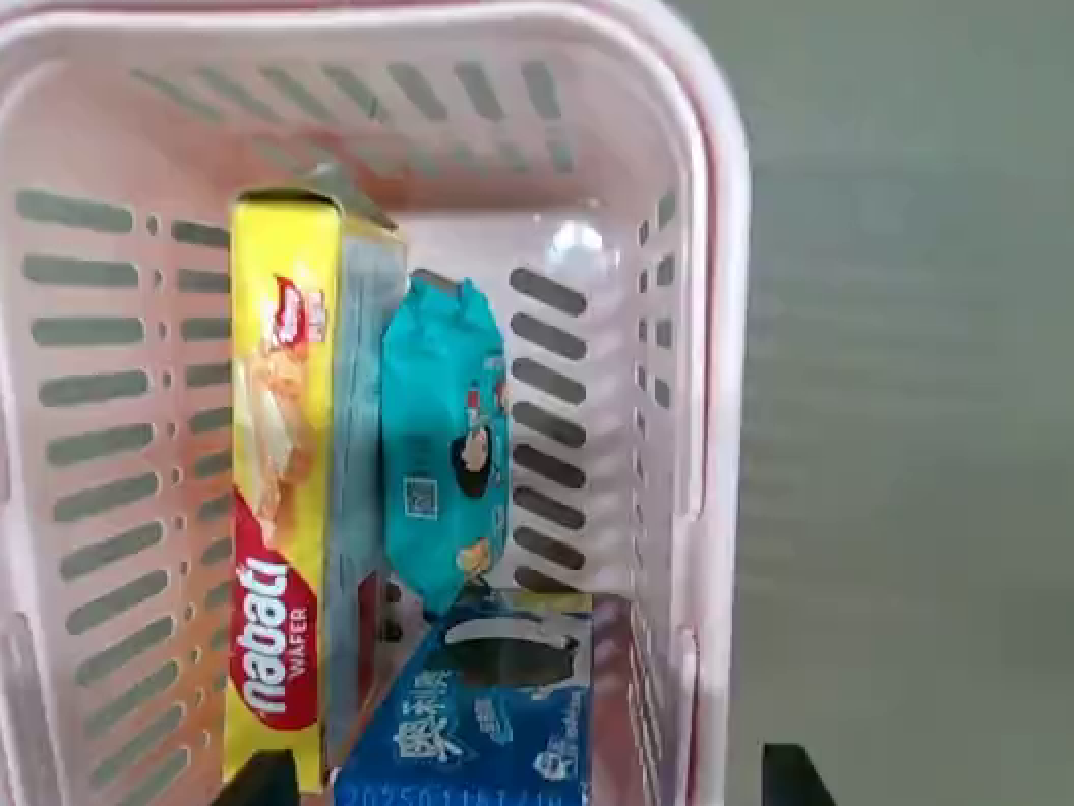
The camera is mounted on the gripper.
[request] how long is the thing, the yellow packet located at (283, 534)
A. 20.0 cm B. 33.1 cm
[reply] A.
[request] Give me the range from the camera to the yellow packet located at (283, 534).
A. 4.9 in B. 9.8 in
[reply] B.
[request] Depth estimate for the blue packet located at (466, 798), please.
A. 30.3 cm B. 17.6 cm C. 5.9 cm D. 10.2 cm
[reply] B.
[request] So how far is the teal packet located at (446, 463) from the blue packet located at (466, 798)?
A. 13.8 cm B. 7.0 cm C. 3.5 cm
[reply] A.
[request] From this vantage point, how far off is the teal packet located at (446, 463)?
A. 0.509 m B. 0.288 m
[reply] B.
